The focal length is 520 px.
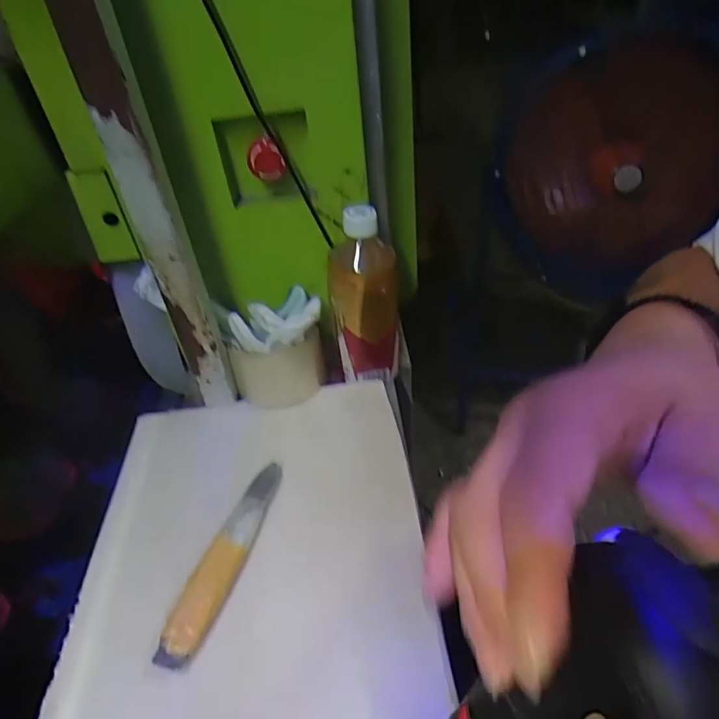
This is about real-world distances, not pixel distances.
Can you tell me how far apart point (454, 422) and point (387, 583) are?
1.312 meters

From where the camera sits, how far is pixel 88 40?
321mm

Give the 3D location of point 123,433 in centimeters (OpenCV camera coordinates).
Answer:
(-26.5, 8.3, 58.4)

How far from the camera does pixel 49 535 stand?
18.84 inches

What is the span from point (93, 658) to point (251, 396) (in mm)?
261

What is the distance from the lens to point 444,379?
82.42 inches

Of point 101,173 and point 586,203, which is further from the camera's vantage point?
point 586,203

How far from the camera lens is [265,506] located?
418 millimetres

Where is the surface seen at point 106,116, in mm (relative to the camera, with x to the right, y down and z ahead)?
(-171, -164, 350)

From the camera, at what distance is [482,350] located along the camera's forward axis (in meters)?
2.062

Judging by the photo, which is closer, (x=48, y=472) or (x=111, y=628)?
(x=111, y=628)

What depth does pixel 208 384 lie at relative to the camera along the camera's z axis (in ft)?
1.684

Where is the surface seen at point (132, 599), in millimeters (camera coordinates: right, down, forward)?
(-165, 175, 378)

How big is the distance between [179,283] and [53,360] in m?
0.304

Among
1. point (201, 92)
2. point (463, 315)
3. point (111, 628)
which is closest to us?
point (111, 628)

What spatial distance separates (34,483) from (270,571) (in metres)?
0.260

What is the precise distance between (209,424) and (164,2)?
34.8 cm

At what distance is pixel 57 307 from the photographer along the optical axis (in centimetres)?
60.5

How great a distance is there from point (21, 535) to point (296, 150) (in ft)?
1.467

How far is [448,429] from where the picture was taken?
63.39 inches

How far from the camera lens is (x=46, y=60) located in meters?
0.382

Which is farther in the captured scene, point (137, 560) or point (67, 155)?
point (67, 155)

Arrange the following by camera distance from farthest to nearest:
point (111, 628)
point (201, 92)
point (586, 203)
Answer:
1. point (586, 203)
2. point (201, 92)
3. point (111, 628)
